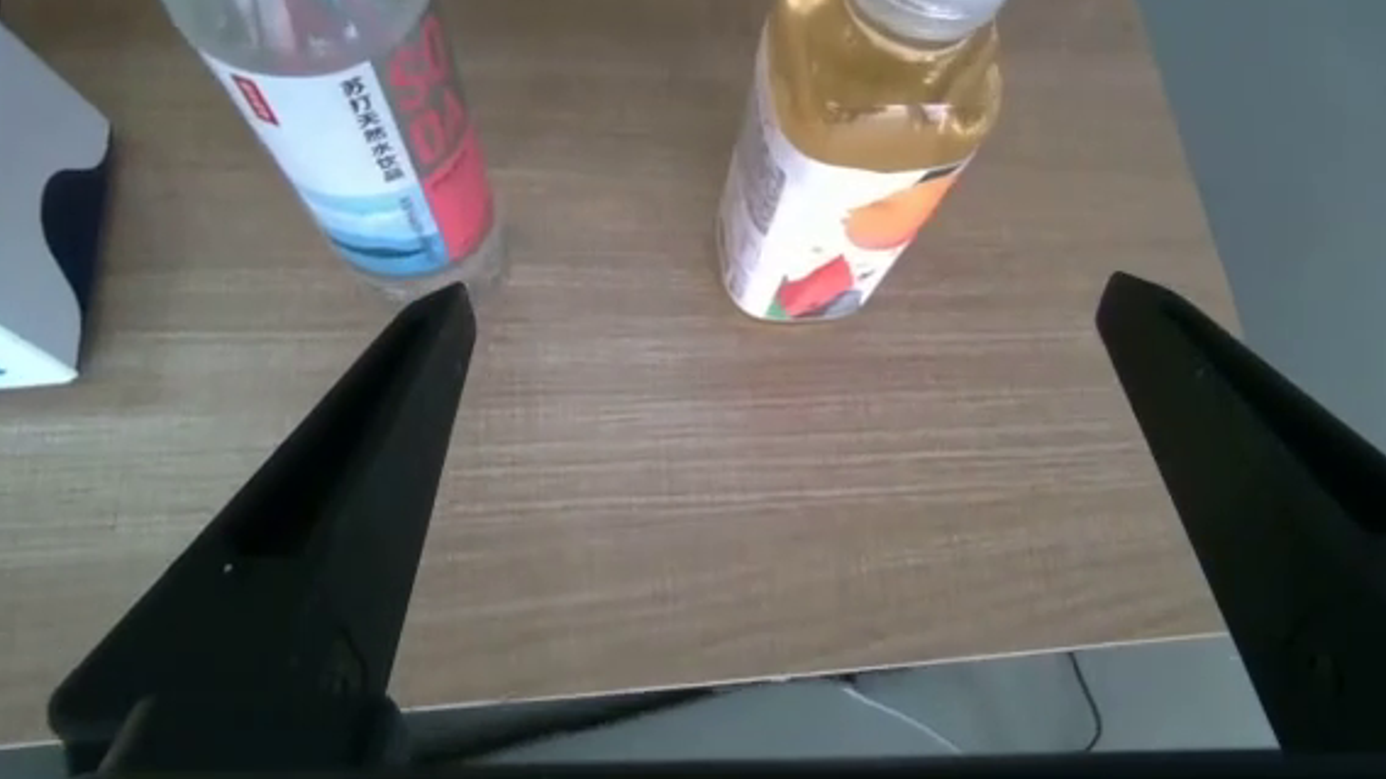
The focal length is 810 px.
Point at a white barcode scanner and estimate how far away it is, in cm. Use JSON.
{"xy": [1, 201], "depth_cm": 25.2}
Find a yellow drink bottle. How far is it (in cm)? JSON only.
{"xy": [869, 130], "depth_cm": 20.5}
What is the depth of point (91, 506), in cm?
27.4
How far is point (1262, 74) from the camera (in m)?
1.453
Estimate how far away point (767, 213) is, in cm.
24.9
